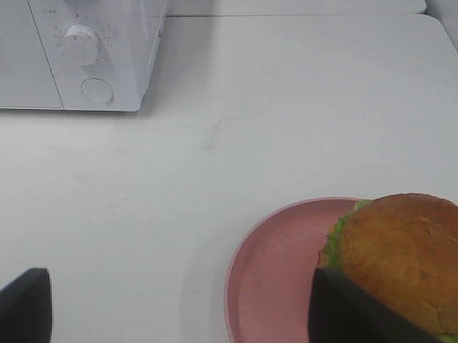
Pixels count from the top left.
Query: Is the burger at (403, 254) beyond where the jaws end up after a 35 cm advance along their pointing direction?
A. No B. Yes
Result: A. No
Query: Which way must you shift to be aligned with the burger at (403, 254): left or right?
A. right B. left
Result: A. right
